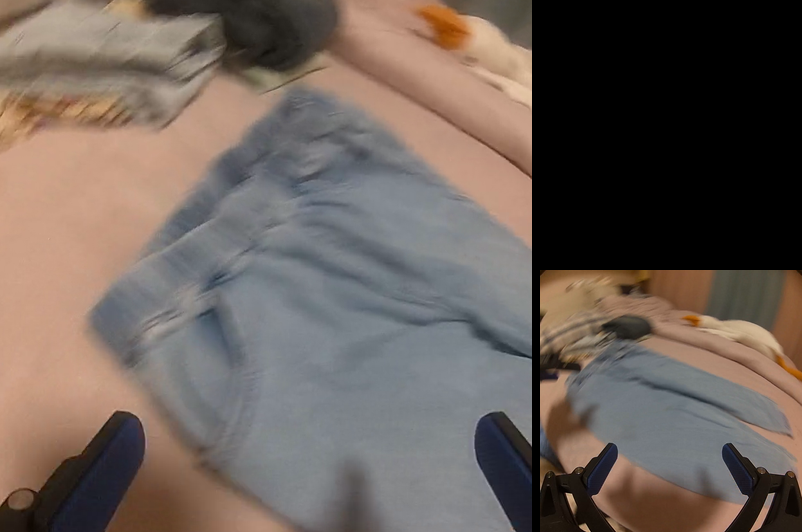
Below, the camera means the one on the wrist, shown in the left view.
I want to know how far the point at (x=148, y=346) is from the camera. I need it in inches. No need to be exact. Looks like 7in.
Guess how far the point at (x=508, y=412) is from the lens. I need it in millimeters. 202mm from the camera.
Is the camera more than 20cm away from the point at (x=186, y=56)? yes
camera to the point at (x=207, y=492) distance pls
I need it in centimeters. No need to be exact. 15cm from the camera.
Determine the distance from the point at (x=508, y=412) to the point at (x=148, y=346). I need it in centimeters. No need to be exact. Roughly 22cm.
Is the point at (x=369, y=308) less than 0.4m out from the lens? yes
